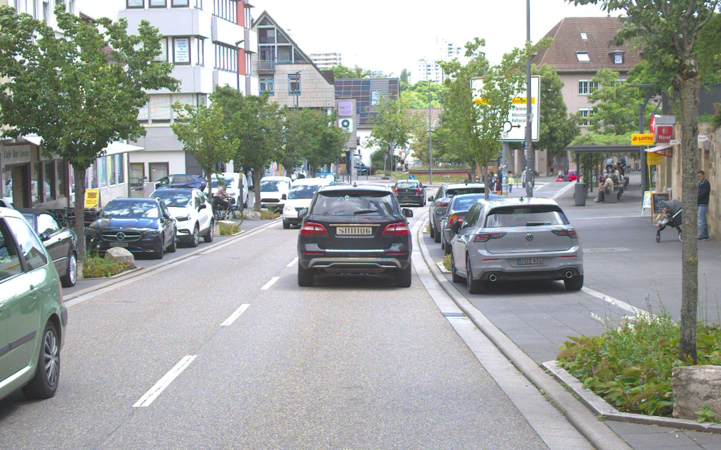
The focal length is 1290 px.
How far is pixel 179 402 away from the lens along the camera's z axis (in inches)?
375

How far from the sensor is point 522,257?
19103 millimetres

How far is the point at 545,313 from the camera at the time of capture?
16.5 metres

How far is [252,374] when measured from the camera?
10.9m

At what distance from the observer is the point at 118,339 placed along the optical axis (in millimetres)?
14135

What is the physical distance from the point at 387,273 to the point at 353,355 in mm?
8569

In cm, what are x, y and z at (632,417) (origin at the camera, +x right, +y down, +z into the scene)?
(182, 128, 864)

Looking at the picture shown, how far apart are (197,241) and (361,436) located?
30409 millimetres

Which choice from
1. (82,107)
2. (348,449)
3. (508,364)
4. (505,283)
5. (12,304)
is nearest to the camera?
(348,449)

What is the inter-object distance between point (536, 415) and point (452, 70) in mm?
17096

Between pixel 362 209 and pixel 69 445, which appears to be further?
pixel 362 209

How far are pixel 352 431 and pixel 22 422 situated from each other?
2.26m

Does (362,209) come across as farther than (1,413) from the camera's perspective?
Yes

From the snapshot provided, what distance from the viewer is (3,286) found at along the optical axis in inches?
321

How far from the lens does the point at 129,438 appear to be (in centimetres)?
811

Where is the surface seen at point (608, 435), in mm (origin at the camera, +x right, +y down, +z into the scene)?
(1572, 1327, 8165)

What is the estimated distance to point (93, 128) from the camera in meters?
25.6

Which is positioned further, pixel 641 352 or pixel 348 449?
pixel 641 352

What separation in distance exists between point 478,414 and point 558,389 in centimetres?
121

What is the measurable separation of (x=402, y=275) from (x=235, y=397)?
38.8 ft

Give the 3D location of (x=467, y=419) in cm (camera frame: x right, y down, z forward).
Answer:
(74, 133, 886)

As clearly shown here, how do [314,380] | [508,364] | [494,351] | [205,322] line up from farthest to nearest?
[205,322] > [494,351] > [508,364] > [314,380]

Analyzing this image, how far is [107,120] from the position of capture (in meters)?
25.5
